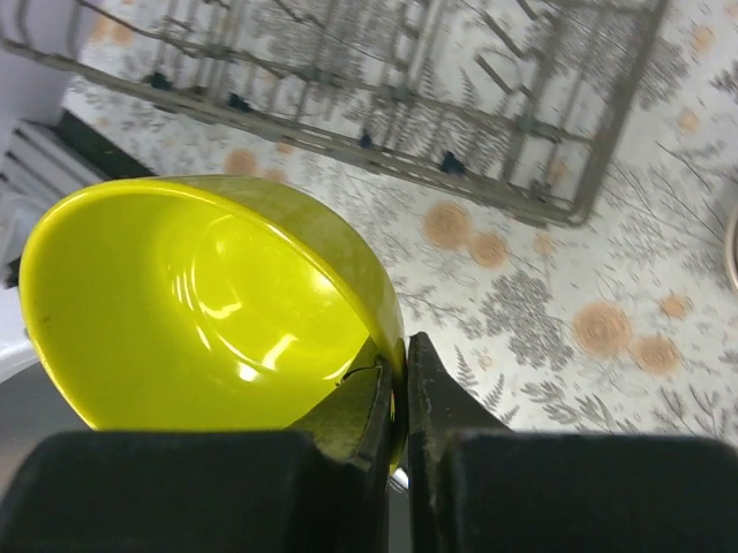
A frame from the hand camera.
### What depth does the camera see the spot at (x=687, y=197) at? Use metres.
0.341

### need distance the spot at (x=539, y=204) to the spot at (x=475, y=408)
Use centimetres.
32.7

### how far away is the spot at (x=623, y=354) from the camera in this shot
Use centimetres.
36.0

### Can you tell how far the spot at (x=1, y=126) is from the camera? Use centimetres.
61.9

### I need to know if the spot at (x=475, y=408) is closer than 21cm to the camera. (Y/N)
Y.

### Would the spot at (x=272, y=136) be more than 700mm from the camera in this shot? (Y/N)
N.

